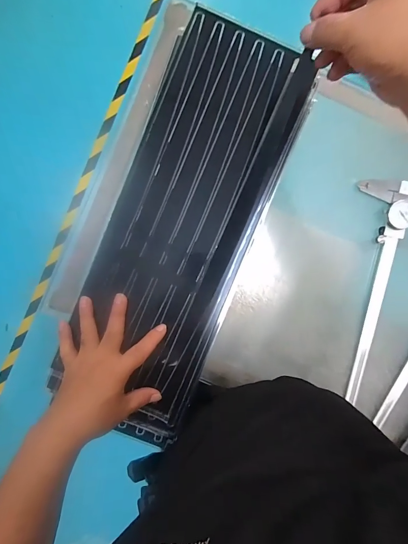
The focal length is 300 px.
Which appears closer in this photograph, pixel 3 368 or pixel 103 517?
pixel 103 517

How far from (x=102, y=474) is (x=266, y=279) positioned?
38.7 centimetres

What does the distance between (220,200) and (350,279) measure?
26.6 cm

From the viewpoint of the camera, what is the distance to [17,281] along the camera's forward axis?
1.574 m

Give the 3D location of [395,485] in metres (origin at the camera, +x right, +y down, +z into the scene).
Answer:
(0.130, 0.146, 0.205)

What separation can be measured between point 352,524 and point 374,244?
0.408 m

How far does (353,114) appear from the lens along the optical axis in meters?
0.477

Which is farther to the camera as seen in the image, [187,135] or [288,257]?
[288,257]

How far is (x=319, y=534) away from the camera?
17.8cm

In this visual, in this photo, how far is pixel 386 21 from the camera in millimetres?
248

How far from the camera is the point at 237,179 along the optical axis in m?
0.379

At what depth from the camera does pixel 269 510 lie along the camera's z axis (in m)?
0.199

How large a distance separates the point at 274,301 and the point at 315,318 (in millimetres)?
75

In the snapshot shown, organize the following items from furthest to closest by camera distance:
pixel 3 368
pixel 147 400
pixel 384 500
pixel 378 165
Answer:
pixel 3 368, pixel 378 165, pixel 147 400, pixel 384 500

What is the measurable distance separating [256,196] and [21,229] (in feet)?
5.549

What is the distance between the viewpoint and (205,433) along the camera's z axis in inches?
14.03

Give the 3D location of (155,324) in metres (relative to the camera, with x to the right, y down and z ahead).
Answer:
(-0.061, 0.066, 0.369)

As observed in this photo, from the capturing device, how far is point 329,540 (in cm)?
17.4

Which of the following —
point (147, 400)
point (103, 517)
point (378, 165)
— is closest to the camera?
point (147, 400)

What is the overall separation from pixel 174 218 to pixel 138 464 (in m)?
0.433

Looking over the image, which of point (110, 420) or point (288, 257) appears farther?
point (288, 257)

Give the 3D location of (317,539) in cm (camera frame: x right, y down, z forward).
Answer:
(6.8, 16.1, 17.5)

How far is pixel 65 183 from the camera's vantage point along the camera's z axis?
2.070m
